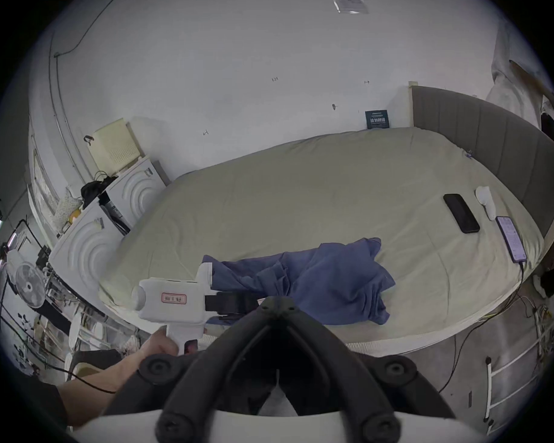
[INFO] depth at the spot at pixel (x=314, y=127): 1087 mm
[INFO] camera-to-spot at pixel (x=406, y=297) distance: 235 mm
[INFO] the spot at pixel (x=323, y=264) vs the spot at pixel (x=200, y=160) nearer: the spot at pixel (x=323, y=264)
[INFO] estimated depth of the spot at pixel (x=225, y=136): 1188 mm
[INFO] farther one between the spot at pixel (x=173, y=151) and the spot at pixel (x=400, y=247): the spot at pixel (x=173, y=151)
